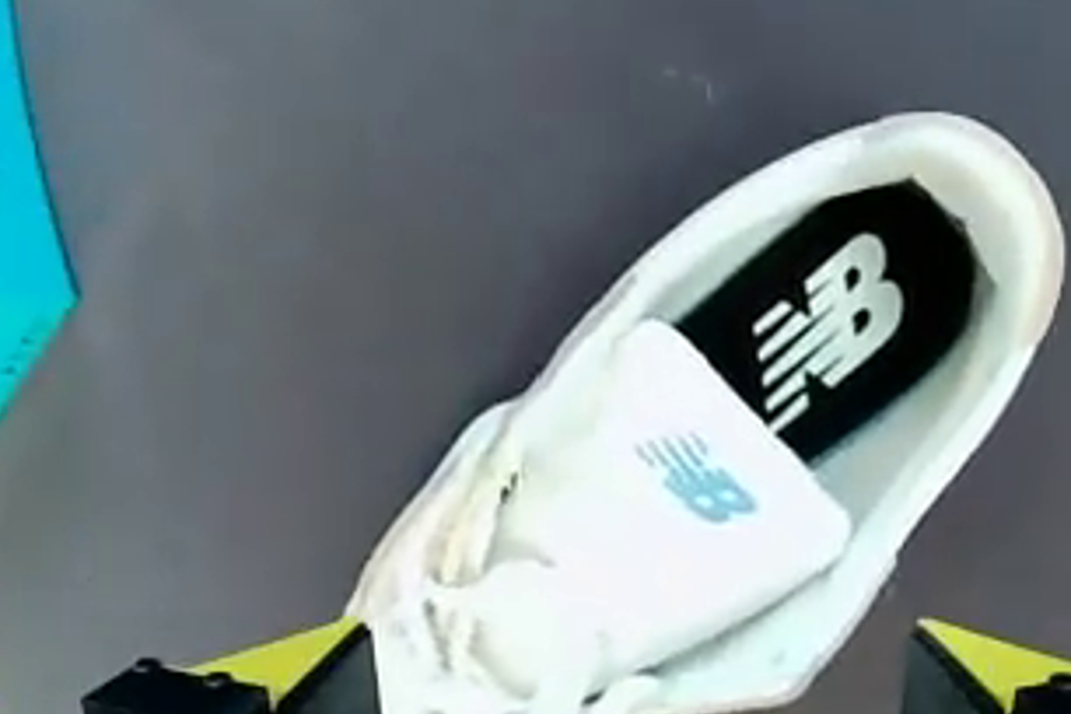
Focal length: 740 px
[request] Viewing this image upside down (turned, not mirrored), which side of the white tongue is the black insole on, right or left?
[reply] left
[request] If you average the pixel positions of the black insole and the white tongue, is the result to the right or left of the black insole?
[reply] left
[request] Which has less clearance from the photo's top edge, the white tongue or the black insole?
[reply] the black insole
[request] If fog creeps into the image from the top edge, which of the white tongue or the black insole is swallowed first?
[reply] the black insole
